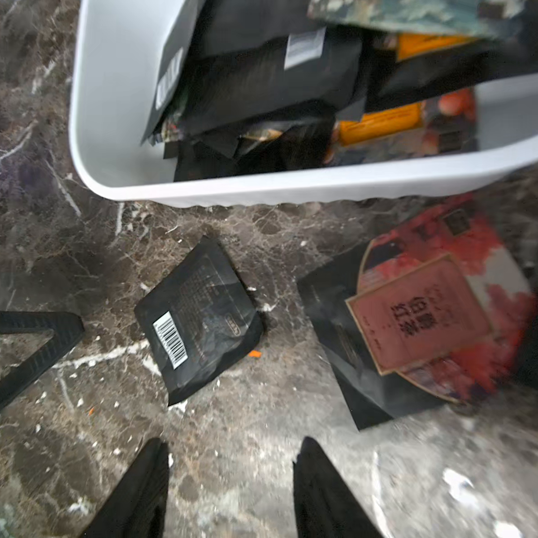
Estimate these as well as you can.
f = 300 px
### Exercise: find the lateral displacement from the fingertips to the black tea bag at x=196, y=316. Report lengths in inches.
0.9 inches to the left, roughly.

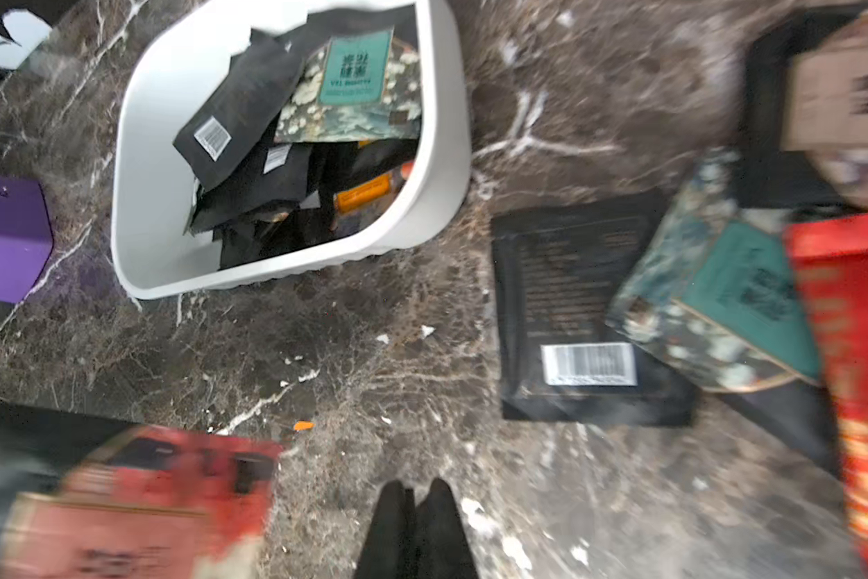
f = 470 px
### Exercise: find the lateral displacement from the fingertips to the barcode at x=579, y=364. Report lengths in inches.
2.9 inches to the right, roughly.

